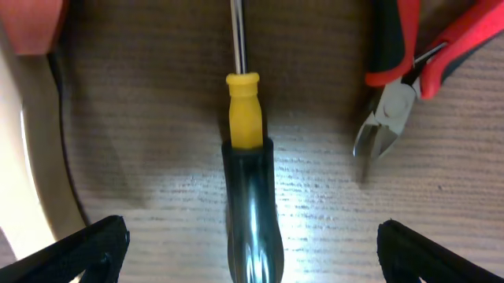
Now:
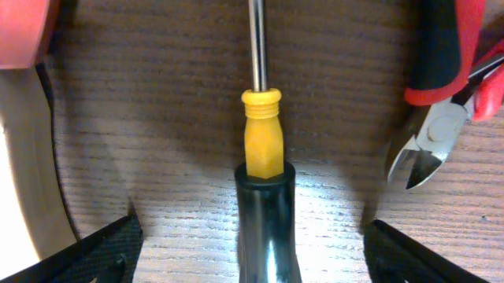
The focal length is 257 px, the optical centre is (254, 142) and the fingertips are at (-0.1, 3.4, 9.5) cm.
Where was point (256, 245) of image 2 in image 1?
[240, 211]
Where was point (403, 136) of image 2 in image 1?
[365, 113]
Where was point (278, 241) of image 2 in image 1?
[259, 205]
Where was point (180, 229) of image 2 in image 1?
[174, 201]
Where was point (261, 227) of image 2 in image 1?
[244, 192]
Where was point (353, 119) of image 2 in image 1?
[324, 100]
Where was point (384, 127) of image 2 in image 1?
[350, 107]
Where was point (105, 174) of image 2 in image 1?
[107, 152]
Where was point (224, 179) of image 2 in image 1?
[213, 155]
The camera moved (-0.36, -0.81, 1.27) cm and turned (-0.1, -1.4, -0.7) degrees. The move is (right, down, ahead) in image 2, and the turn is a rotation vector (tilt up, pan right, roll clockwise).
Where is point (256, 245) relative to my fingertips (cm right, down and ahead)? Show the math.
In image 1: (240, 211)
Lens distortion: small
Without the rotation = (240, 211) rotated by (0.1, 1.4, 0.7) degrees = (245, 210)
Shift in y = 210 - 245 = -35 px
Pixels from centre = 210 - 142 = 68 px
Depth = (focal length * move down - pixels from centre * move ahead) / shift = (257 * (-0.81) - 68 * 1.27) / (-35) = (-208.17 - 86.36) / (-35) = -294.53 / (-35) = 8.4 cm
Right of the camera = (x - centre x) * depth / focal length = (256 - 254) * 8.4 / 257 = 0.1 cm
Down from the camera = (y - centre y) * depth / focal length = (245 - 142) * 8.4 / 257 = 3.4 cm
From the fingertips = (right, down, depth) - fingertips = (0.1, 3.4, 8.4) - (-0.1, 3.4, 9.5) = (0.2, 0.0, -1.1) cm
If I closed now, would that point be between the fingertips? yes
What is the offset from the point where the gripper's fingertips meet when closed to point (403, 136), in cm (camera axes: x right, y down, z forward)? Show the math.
In image 1: (365, 113)
Lens distortion: small
Without the rotation = (365, 113) rotated by (0.1, 1.4, 0.7) degrees = (373, 114)
Shift in x = 373 - 403 = -30 px
Pixels from centre = 373 - 254 = 119 px
Depth = (focal length * move right - pixels from centre * move ahead) / shift = (257 * (-0.36) - 119 * 1.27) / (-30) = (-92.52 - 151.13) / (-30) = -243.65 / (-30) = 8.1 cm
Right of the camera = (x - centre x) * depth / focal length = (403 - 254) * 8.1 / 257 = 4.7 cm
Down from the camera = (y - centre y) * depth / focal length = (136 - 142) * 8.1 / 257 = -0.2 cm
From the fingertips = (right, down, depth) - fingertips = (4.7, -0.2, 8.1) - (-0.1, 3.4, 9.5) = (4.8, -3.6, -1.4) cm
If I closed now, would that point be between the fingertips? no
